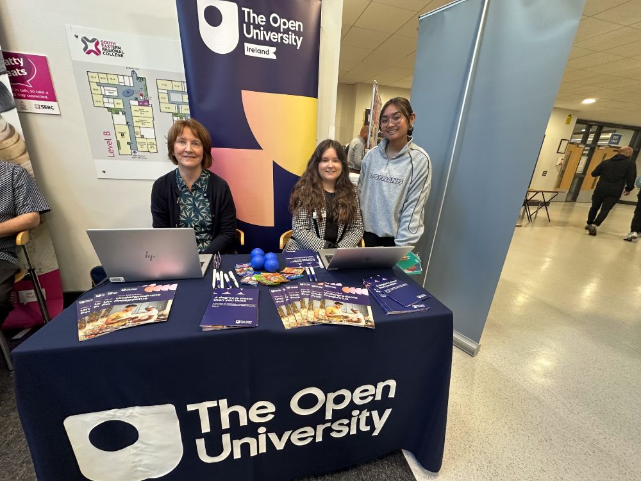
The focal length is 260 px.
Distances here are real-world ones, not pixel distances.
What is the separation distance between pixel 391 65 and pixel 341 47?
3.63ft

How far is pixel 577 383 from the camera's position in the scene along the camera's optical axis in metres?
1.66

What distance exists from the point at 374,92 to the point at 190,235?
5.32 feet

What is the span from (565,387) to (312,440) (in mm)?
1695

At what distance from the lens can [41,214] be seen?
6.15ft

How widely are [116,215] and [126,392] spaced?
72.1 inches

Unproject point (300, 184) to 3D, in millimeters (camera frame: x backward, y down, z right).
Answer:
(-1669, -360, -126)

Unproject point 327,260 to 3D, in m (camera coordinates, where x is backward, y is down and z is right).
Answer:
(-1.24, 0.09, 0.03)

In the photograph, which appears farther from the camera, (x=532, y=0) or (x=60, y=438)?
(x=532, y=0)

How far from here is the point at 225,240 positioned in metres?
1.71

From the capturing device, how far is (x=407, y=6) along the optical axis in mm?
2916

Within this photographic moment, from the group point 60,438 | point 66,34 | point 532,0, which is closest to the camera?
point 60,438

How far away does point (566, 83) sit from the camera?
199 inches

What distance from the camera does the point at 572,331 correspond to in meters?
2.15

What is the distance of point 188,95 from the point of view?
5.73ft

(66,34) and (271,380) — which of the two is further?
(66,34)

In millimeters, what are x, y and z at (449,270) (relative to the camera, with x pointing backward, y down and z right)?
(-1964, 225, 972)

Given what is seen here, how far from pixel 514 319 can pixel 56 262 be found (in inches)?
148

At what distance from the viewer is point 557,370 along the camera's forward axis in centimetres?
176

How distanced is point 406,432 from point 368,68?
5.89m

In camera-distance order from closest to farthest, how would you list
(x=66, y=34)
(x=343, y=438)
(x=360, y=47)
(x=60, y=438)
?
(x=60, y=438) → (x=343, y=438) → (x=66, y=34) → (x=360, y=47)

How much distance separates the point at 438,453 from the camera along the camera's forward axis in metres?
1.07

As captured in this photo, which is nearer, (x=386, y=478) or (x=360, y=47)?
(x=386, y=478)
